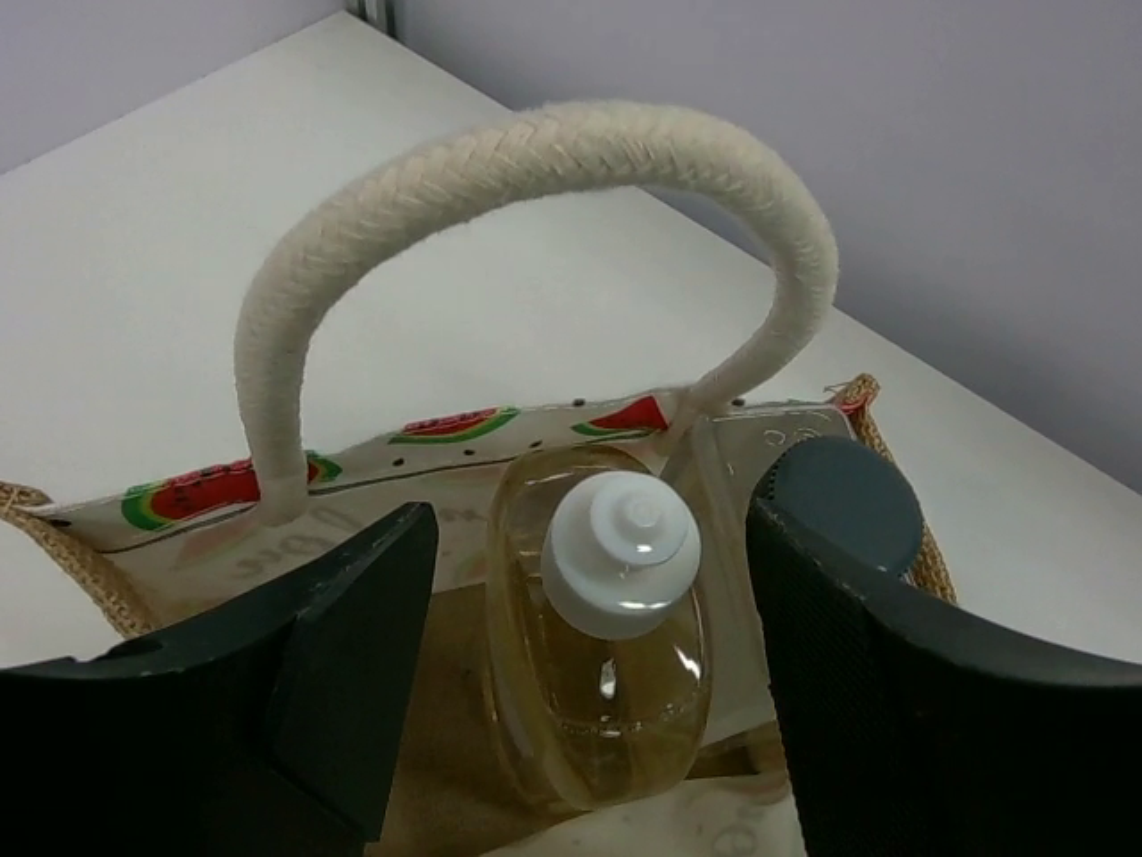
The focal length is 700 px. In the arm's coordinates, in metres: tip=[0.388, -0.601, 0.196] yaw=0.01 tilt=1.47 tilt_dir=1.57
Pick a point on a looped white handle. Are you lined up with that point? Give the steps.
Looped white handle: at (536, 170)
Going straight down, the gripper lands at: (584, 519)
Error right in the picture ≈ -0.017 m
Error up in the picture ≈ 0.001 m
Picture right, in the arm's axes = (cos(yaw), sin(yaw)) = (cos(0.01), sin(0.01)) = (1.000, 0.010)
Picture up, in the arm's axes = (-sin(yaw), cos(yaw)) = (-0.010, 1.000)
Move = error right × picture right + error up × picture up = -0.017 × (1.000, 0.010) + 0.001 × (-0.010, 1.000) = (-0.017, 0.001) m
Target = tip + move = (0.388, -0.601) + (-0.017, 0.001) = (0.371, -0.600) m
Length of the move = √((-0.017)² + 0.001²) = 0.017 m
Lined up (within 0.02 m)? 0.017 < 0.02, so yes
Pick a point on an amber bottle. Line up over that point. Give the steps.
Amber bottle: at (607, 663)
Going straight down, the gripper lands at: (584, 519)
Error right in the picture ≈ 0.009 m
Error up in the picture ≈ -0.023 m
Picture right, in the arm's axes = (cos(yaw), sin(yaw)) = (cos(0.01), sin(0.01)) = (1.000, 0.010)
Picture up, in the arm's axes = (-sin(yaw), cos(yaw)) = (-0.010, 1.000)
Move = error right × picture right + error up × picture up = 0.009 × (1.000, 0.010) + (-0.023) × (-0.010, 1.000) = (0.009, -0.023) m
Target = tip + move = (0.388, -0.601) + (0.009, -0.023) = (0.397, -0.624) m
Length of the move = √(0.009² + (-0.023)²) = 0.025 m
Lined up before the move (within 0.02 m)? 0.025 ≥ 0.02, so no
